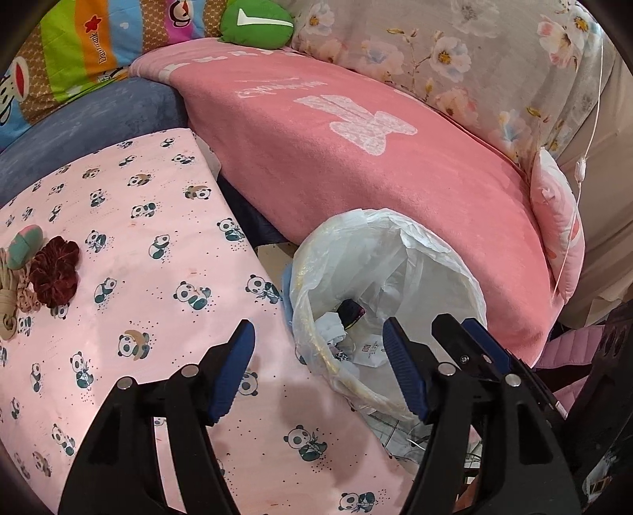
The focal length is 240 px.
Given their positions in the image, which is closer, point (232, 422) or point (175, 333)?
point (232, 422)

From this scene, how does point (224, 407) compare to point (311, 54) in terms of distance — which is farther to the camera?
point (311, 54)

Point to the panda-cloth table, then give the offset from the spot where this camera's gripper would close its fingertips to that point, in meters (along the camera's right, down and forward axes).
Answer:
[139, 277], offset (-0.180, -0.014, 0.067)

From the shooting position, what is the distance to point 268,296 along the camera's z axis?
0.231 m

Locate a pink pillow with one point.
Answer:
(558, 222)

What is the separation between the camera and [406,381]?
0.084 metres

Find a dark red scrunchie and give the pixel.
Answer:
[55, 271]

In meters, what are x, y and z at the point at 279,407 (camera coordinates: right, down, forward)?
(-0.032, 0.125, 0.174)

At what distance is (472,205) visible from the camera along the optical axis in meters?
0.388

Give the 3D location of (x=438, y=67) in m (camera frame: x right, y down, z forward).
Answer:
(0.440, -0.689, 0.597)

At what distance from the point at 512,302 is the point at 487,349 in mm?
247

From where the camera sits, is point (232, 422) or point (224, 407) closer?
point (224, 407)

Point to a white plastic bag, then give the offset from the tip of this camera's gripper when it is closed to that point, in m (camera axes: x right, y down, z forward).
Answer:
(400,254), offset (0.122, -0.040, 0.215)

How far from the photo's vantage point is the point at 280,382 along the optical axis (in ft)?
0.612

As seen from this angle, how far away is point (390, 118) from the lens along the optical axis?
1.665 ft

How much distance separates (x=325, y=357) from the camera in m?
0.192

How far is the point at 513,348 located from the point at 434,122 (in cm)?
65.7

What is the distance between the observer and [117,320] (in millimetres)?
167

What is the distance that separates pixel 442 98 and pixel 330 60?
0.531 meters

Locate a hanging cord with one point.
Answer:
[582,166]

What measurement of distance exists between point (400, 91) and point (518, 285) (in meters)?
0.841

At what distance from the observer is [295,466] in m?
0.145

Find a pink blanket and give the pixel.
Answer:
(376, 159)
